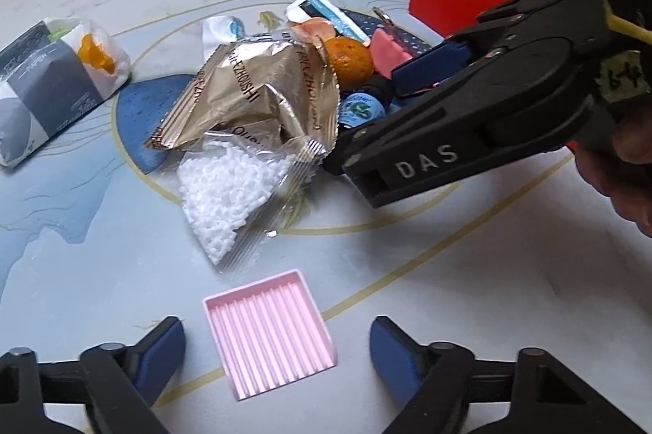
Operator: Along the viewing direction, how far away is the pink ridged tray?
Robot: 165 mm
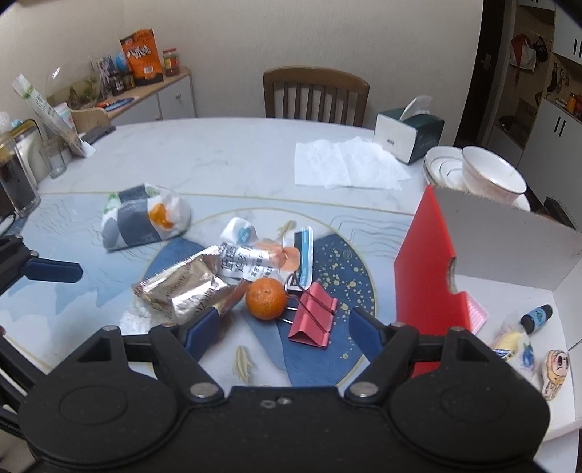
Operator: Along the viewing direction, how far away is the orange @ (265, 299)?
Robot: 224 mm
